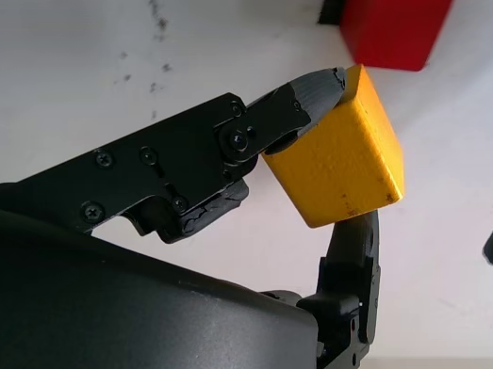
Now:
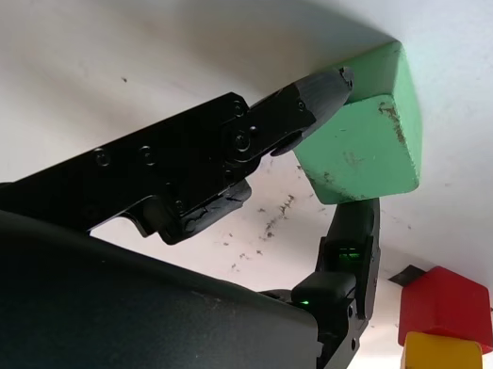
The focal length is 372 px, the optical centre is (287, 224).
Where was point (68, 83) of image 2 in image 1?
out of view
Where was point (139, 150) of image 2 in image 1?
on the gripper
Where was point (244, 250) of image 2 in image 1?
[150, 72]
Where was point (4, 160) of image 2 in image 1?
out of view
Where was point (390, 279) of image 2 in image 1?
[316, 20]
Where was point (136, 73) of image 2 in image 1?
out of view
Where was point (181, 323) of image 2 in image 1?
on the gripper
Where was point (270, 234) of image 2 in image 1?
[161, 21]
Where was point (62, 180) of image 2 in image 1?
on the gripper
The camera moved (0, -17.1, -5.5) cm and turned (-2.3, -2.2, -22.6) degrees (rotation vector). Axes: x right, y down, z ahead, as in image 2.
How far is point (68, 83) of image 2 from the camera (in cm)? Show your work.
Same point in image 1: out of view, so can't triangulate
Depth: about 23.3 cm
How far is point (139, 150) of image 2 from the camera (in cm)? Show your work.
Same point in image 1: it moves with the camera, so can't triangulate
Depth: about 8.0 cm
